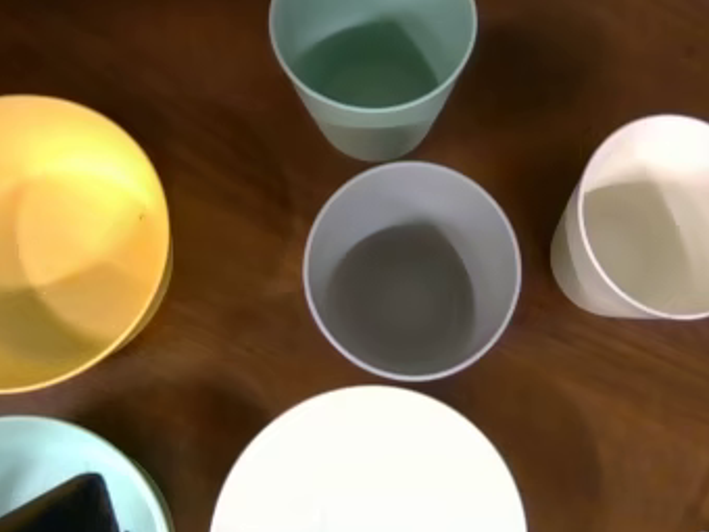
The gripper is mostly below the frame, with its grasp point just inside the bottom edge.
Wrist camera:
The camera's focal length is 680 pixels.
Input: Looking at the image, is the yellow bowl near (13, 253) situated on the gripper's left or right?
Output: For the yellow bowl near (13, 253), it's left.
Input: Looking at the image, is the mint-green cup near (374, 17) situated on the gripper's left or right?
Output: For the mint-green cup near (374, 17), it's left.
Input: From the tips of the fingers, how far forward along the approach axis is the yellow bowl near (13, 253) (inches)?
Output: 8.0 in along the approach axis.
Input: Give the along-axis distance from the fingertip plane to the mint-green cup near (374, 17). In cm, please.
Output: Approx. 25.2 cm.
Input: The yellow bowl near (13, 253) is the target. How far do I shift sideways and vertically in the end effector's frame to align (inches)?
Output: Shift 7.7 in to the left and 2.2 in down.
